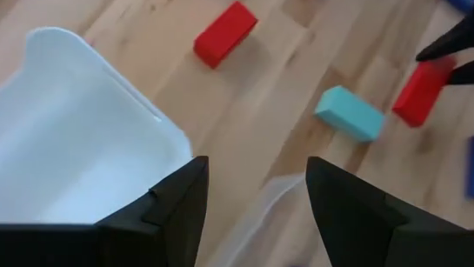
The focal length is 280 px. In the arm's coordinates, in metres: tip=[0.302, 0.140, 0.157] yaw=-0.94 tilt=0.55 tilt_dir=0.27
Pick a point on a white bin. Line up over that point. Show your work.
White bin: at (52, 136)
Where the gripper would land: (210, 169)
Error right in the image ≈ -0.143 m
Error up in the image ≈ 0.029 m
Image right, in the arm's axes = (cos(yaw), sin(yaw)) = (cos(-0.94), sin(-0.94)) = (0.590, -0.808)
Image up, in the arm's axes = (-sin(yaw), cos(yaw)) = (0.808, 0.590)
Move = error right × image right + error up × image up = -0.143 × (0.590, -0.808) + 0.029 × (0.808, 0.590) = (-0.061, 0.133) m
New position = tip + move = (0.302, 0.140) + (-0.061, 0.133) = (0.241, 0.273) m
Length of the move = √((-0.061)² + 0.133²) = 0.146 m
Lined up to begin with (within 0.02 m)? 0.146 ≥ 0.02, so no
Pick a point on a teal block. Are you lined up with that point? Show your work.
Teal block: at (350, 112)
Where the gripper would land: (210, 169)
Error right in the image ≈ 0.138 m
Error up in the image ≈ 0.057 m
Image right, in the arm's axes = (cos(yaw), sin(yaw)) = (cos(-0.94), sin(-0.94)) = (0.590, -0.808)
Image up, in the arm's axes = (-sin(yaw), cos(yaw)) = (0.808, 0.590)
Move = error right × image right + error up × image up = 0.138 × (0.590, -0.808) + 0.057 × (0.808, 0.590) = (0.127, -0.078) m
New position = tip + move = (0.302, 0.140) + (0.127, -0.078) = (0.429, 0.062) m
Length of the move = √(0.127² + (-0.078)²) = 0.149 m
Lined up (within 0.02 m)? 0.149 ≥ 0.02, so no
